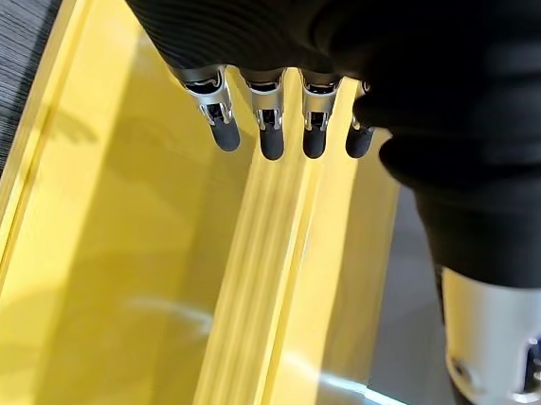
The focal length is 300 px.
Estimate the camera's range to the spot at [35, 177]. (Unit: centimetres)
About 25.7 centimetres

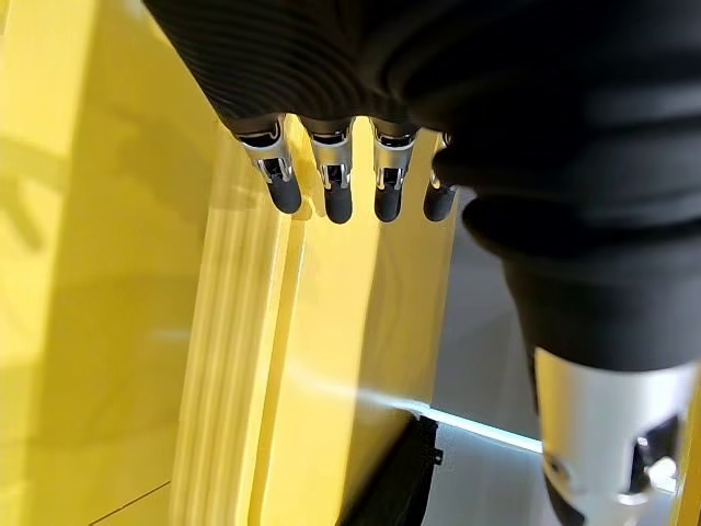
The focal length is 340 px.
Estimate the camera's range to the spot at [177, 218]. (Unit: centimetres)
About 34.8 centimetres

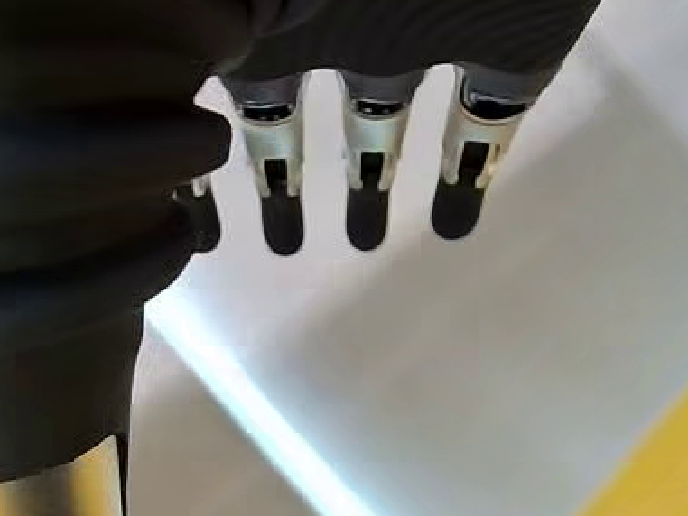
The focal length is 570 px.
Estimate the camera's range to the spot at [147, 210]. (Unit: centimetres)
About 6.3 centimetres

